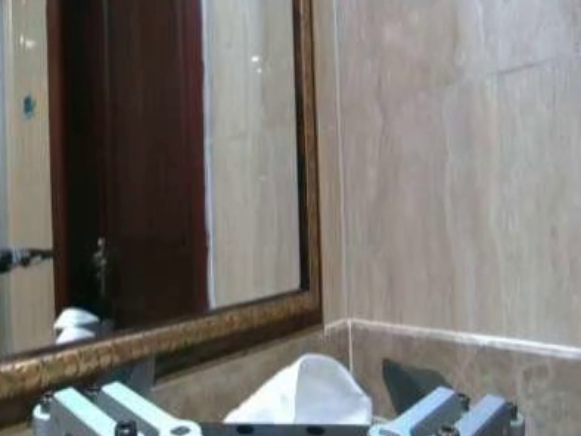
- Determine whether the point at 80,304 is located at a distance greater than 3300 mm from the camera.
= no
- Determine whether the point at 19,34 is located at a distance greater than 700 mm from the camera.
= yes
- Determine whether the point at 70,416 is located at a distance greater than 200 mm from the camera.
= no
